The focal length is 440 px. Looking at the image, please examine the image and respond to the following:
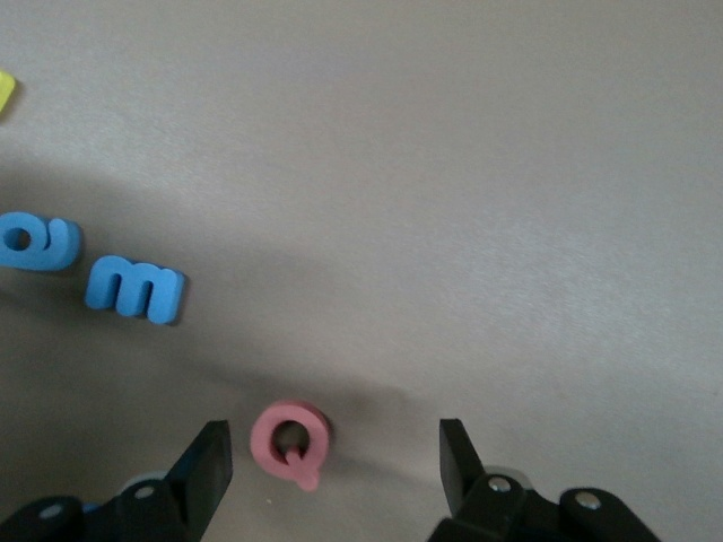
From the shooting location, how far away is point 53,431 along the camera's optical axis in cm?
18.9

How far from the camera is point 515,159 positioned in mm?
196

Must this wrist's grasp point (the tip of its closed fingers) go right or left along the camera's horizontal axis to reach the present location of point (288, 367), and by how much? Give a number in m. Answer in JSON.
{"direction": "left", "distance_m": 0.022}

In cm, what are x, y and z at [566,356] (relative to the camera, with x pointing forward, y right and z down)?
(19.6, 9.1, 3.8)

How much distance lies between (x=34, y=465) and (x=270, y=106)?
188 millimetres

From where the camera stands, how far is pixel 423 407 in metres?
0.194

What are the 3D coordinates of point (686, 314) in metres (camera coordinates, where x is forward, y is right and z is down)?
(0.197, 0.147, 0.019)

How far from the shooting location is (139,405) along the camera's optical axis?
7.50 inches

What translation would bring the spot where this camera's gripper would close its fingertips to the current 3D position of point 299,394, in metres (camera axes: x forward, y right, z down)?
(0.029, -0.017, -0.006)

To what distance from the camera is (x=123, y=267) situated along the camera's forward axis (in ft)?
0.602

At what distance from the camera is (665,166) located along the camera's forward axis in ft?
0.649

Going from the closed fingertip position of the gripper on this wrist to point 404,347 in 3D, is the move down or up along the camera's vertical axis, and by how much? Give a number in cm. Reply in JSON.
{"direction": "up", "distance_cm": 2.7}

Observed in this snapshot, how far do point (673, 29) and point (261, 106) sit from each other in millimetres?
191

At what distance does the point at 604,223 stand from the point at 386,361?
117 millimetres

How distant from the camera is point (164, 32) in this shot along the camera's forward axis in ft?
0.631

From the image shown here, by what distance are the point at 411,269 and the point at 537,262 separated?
2.23 inches

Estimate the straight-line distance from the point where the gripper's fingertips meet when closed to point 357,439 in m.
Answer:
0.033

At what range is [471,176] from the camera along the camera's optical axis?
0.195 meters

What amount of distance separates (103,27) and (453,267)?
0.617ft

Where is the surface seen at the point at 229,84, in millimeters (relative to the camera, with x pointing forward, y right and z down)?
(193, -60, -84)

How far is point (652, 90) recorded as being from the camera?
0.198 meters

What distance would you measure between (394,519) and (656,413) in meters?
0.128
